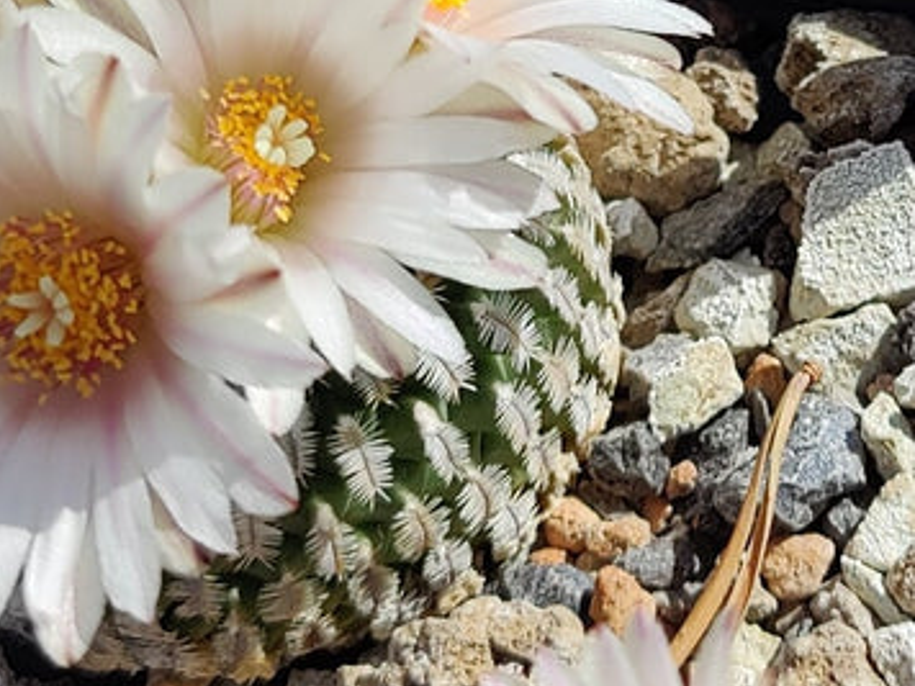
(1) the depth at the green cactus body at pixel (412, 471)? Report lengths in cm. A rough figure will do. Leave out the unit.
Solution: 15
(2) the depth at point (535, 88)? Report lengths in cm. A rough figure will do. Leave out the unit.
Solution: 14
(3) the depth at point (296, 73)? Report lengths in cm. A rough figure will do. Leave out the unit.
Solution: 14
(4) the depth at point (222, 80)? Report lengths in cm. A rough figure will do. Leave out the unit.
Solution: 14
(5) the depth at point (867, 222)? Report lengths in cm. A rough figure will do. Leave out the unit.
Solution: 18
